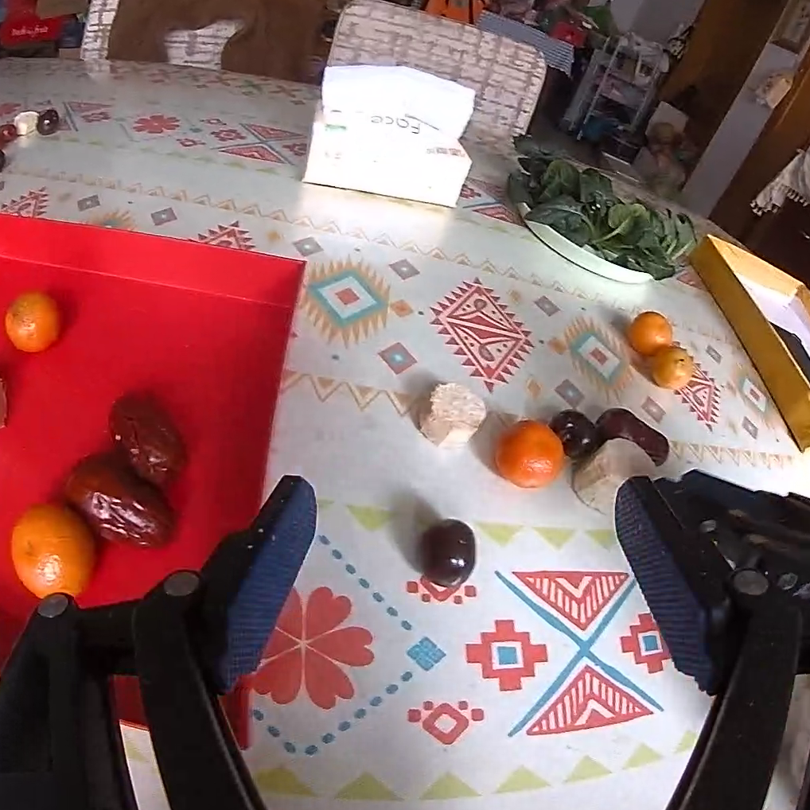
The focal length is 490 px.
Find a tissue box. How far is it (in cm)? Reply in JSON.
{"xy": [394, 138], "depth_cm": 37.2}
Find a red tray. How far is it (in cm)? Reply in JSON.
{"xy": [151, 325], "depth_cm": 22.5}
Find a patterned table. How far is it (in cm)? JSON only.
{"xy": [390, 731], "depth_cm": 14.1}
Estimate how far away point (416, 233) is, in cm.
38.5
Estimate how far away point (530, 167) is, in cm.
48.7
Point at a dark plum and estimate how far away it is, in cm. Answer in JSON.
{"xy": [447, 552], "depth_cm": 18.3}
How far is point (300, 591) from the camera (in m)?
0.170
